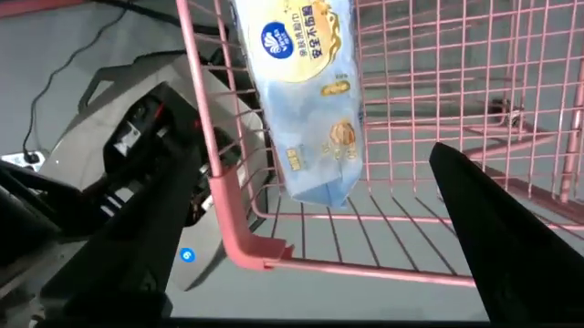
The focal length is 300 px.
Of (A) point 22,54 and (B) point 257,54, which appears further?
(A) point 22,54

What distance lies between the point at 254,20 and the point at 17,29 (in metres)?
1.294

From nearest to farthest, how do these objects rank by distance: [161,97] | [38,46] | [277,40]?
[277,40]
[161,97]
[38,46]

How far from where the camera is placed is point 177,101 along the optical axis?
77.9cm

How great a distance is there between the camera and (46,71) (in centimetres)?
111.1

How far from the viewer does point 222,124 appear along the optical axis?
77.0cm

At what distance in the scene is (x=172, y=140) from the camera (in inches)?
31.70

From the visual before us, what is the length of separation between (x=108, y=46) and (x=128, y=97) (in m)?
0.370

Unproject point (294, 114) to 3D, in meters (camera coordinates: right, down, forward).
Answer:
(0.006, -0.036, 0.220)

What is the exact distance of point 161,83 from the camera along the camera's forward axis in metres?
0.766

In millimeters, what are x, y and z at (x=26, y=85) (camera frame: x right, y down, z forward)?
(-972, -300, 1153)

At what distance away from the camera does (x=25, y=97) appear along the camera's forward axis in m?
1.177

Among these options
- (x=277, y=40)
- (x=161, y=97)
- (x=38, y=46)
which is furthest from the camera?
(x=38, y=46)

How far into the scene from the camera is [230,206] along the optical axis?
0.227m

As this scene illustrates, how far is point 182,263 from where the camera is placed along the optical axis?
0.899 metres

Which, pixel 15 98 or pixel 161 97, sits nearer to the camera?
pixel 161 97

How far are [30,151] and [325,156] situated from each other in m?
1.458

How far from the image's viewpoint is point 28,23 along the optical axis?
104.6cm

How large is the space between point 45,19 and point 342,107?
1.248m

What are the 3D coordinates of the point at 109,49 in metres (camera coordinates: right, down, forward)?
(-0.589, -0.386, 1.019)

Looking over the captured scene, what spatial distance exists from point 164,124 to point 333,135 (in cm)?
69.5

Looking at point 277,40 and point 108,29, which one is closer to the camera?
point 277,40

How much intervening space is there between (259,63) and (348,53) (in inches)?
2.48
